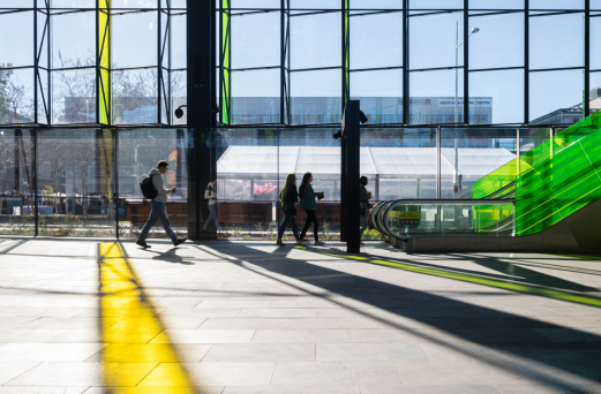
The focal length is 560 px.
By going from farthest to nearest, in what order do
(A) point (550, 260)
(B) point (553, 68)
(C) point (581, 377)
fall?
1. (B) point (553, 68)
2. (A) point (550, 260)
3. (C) point (581, 377)

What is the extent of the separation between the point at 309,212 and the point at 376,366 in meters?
9.87

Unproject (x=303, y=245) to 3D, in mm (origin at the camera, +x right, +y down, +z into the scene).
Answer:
(88, 1147, 12974)

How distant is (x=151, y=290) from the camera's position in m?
6.76

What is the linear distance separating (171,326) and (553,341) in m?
3.10

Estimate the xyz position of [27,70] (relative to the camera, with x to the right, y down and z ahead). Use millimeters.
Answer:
(-7718, -3569, 16314)

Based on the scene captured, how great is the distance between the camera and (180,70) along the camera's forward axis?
1545 cm

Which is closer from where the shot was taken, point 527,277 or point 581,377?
point 581,377

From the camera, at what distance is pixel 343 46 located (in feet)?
49.0

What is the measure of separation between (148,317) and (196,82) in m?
9.68

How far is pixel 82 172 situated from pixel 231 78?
5021 millimetres

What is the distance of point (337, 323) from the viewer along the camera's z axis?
4.83 meters

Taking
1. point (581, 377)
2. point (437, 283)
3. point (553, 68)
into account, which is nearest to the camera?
point (581, 377)

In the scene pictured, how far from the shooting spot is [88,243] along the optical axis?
44.9 feet

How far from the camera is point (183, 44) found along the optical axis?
1551cm

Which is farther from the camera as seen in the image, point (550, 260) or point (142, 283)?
point (550, 260)

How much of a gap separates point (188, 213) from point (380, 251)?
210 inches

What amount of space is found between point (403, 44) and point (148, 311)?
37.5ft

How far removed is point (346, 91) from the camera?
14871 mm

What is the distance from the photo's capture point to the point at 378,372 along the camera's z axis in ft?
11.1

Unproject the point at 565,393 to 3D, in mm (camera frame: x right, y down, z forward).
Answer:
(1450, 1075, 2939)

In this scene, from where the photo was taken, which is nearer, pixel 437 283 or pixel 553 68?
pixel 437 283

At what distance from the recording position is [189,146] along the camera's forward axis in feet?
47.1
